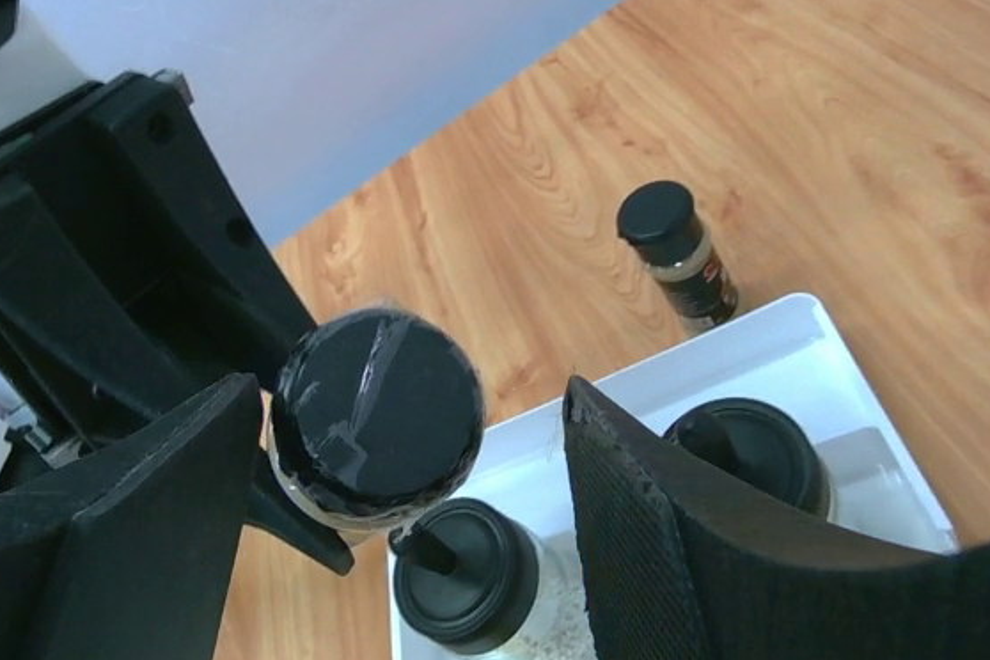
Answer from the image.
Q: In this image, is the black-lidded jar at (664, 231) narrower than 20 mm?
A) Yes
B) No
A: B
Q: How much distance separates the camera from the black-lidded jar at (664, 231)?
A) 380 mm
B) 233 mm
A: A
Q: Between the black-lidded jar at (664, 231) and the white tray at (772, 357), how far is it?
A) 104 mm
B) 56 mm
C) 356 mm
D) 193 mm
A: A
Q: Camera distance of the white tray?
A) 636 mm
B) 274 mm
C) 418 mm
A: C
